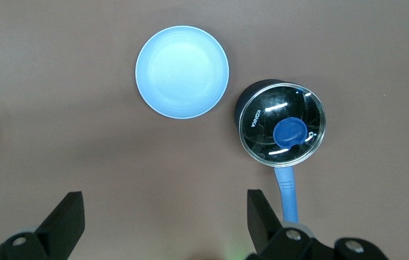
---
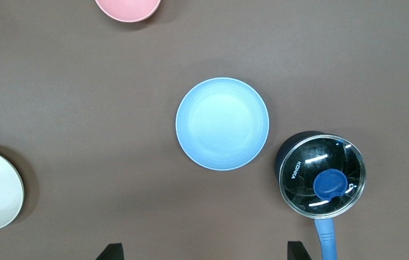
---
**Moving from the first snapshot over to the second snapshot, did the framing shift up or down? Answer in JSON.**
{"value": "up"}

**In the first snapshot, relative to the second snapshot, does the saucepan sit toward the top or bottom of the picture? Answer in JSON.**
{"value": "top"}

